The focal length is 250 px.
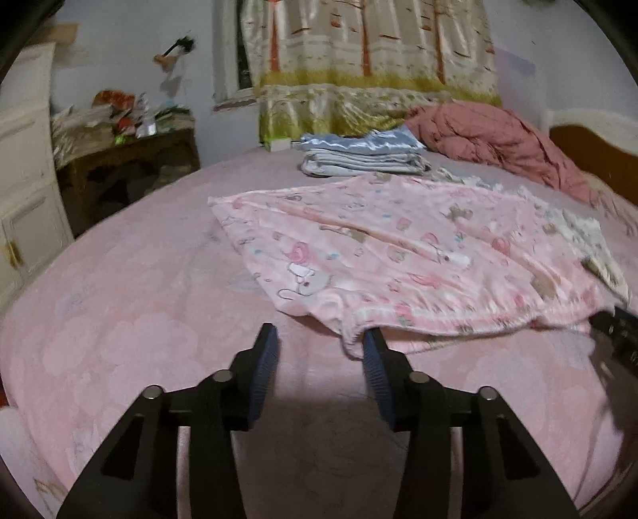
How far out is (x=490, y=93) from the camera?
35.77 inches

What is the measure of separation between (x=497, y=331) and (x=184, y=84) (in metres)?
1.849

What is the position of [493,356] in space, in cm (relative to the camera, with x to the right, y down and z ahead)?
(10.5, 5.4, 11.1)

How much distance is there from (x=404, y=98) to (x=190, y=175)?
3.683ft

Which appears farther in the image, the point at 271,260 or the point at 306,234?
the point at 306,234

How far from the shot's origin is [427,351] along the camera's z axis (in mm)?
123

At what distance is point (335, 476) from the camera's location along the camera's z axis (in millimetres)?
73

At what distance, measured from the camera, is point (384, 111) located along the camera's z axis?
1.093 meters

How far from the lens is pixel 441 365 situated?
11.4 centimetres

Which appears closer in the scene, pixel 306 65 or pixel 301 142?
pixel 301 142

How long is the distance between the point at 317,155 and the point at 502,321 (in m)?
0.476

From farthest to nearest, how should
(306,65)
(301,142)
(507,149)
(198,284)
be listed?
1. (306,65)
2. (507,149)
3. (301,142)
4. (198,284)

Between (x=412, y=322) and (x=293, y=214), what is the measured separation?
210 millimetres

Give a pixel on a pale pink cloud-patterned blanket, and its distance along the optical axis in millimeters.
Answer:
(132,319), 146 millimeters

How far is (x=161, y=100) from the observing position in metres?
1.140

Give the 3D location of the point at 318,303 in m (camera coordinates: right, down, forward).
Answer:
(0.000, 0.023, 0.151)

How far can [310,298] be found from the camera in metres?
0.158

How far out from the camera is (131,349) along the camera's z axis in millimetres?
122
